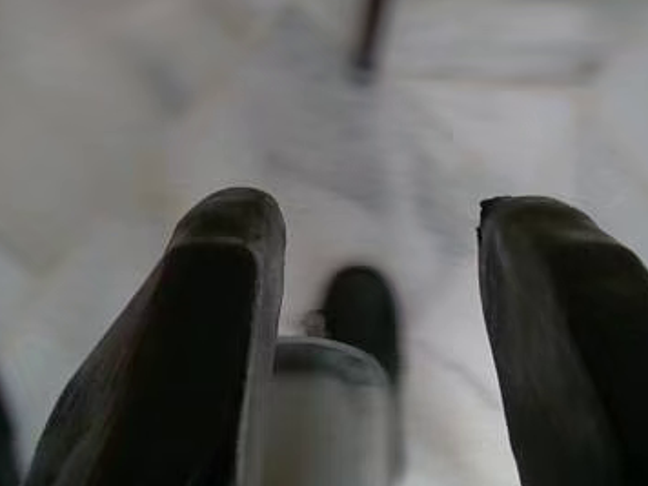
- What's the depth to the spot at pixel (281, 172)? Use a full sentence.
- Looking through the camera, the spot at pixel (281, 172) is about 0.637 metres away.
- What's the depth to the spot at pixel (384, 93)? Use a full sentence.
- Looking through the camera, the spot at pixel (384, 93) is about 0.636 metres away.
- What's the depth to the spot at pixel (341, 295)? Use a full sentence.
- Looking through the camera, the spot at pixel (341, 295) is about 0.629 metres away.
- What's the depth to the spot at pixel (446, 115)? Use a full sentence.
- Looking through the camera, the spot at pixel (446, 115) is about 0.637 metres away.
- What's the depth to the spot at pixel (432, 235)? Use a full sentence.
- Looking through the camera, the spot at pixel (432, 235) is about 0.637 metres away.
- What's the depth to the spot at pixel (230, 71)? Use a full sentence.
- Looking through the camera, the spot at pixel (230, 71) is about 0.639 metres away.
